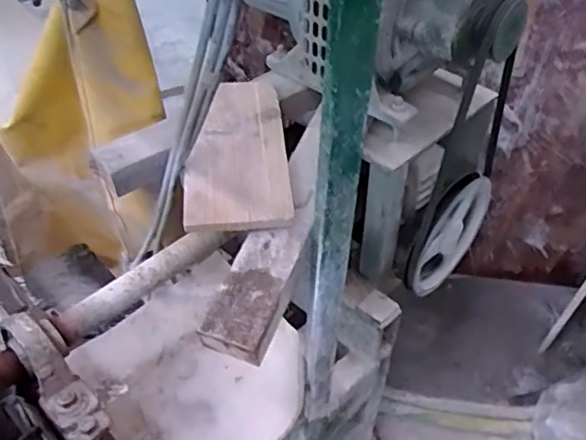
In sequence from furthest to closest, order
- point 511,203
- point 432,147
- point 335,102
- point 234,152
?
point 511,203 > point 432,147 > point 234,152 > point 335,102

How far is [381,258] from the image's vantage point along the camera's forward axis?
860 millimetres

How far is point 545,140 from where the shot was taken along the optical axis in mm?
1201

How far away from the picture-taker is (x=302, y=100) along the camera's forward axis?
31.90 inches

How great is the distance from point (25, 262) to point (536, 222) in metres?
1.193

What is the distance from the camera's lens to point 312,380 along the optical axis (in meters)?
0.756

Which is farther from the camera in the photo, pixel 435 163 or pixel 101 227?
pixel 101 227

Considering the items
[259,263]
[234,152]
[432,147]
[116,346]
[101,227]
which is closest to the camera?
[259,263]

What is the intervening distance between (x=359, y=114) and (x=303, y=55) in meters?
0.303

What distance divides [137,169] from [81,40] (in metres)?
0.172

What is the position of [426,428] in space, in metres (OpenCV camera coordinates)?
(0.293, 0.458, 1.283)

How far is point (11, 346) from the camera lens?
654 mm

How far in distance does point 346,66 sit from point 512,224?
105.5 centimetres

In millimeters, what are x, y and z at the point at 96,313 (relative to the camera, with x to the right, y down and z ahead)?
(-237, 112, 699)

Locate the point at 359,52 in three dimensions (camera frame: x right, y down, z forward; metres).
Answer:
(0.052, -0.131, 0.456)

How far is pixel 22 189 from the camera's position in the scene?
1.108 meters

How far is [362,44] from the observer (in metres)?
0.454

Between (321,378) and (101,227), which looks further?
(101,227)

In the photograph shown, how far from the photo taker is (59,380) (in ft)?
2.138

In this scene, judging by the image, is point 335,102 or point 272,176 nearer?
point 335,102

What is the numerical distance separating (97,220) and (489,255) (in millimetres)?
975

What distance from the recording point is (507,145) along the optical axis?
1228 mm

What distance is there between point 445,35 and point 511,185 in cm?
70.8
